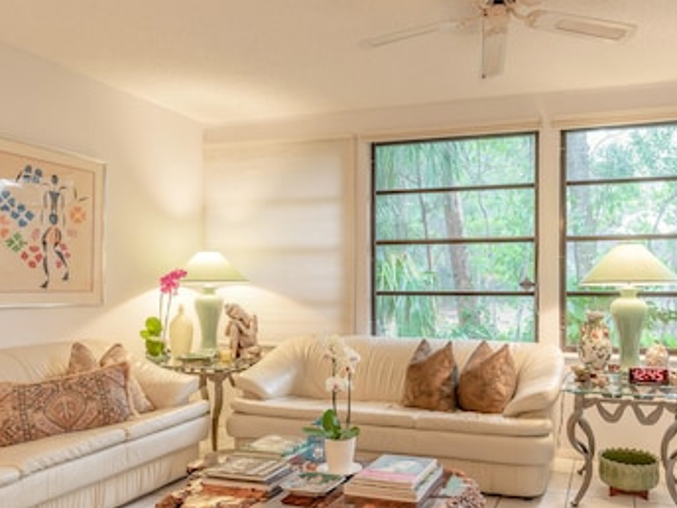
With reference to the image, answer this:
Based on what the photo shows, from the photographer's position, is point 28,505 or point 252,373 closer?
point 28,505

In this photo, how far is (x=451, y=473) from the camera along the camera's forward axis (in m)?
2.45

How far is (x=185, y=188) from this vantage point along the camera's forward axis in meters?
5.17

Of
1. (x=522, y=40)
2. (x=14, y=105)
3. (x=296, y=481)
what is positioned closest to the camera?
(x=296, y=481)

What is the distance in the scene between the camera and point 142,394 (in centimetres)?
375

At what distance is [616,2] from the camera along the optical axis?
270 centimetres

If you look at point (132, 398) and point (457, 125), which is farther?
point (457, 125)

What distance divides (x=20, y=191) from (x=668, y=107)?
163 inches

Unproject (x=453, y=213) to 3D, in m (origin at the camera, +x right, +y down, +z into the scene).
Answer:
(0.93, -0.32, 4.51)

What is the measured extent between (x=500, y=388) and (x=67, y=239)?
2.94 meters

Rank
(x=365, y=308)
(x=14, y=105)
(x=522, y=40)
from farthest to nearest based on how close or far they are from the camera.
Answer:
(x=365, y=308) → (x=14, y=105) → (x=522, y=40)

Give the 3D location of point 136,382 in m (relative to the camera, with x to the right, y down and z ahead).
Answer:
(-1.20, 0.80, 3.80)

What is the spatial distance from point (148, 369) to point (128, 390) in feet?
1.21

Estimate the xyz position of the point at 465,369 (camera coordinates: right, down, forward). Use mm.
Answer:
(816, 734, 3555)

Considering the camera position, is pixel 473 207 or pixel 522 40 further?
pixel 473 207

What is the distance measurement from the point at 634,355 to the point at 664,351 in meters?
0.18

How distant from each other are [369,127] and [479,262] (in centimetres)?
142

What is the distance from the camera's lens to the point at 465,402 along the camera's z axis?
3.44 meters

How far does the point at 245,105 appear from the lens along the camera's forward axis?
15.7ft

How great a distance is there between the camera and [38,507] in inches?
112

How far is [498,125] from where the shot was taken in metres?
4.21

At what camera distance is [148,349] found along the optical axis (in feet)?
14.6

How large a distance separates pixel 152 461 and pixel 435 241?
248 centimetres
